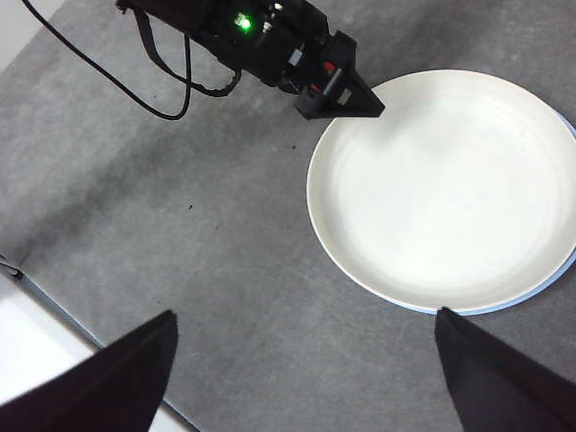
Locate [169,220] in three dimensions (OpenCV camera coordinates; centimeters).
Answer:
(-12.1, 0.5, 46.0)

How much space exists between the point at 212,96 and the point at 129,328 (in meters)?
0.264

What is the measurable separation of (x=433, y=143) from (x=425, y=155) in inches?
0.51

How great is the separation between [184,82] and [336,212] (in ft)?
0.850

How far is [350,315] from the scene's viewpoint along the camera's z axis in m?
0.350

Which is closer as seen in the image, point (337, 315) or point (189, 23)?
point (189, 23)

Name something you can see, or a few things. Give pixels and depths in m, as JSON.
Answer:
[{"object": "white plate", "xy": [447, 188], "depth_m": 0.361}]

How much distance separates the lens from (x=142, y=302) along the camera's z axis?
427 millimetres

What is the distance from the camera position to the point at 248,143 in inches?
18.29

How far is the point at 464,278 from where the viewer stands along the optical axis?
327 mm

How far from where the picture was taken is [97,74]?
622 millimetres

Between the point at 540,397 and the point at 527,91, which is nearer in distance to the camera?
the point at 540,397

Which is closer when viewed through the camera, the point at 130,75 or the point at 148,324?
the point at 148,324

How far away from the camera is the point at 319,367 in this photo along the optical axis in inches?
13.43

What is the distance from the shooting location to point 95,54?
0.645m

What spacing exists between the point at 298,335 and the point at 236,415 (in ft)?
0.251

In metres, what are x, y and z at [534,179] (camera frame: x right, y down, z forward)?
(0.189, -0.028, 0.337)

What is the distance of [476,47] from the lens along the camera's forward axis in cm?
41.8
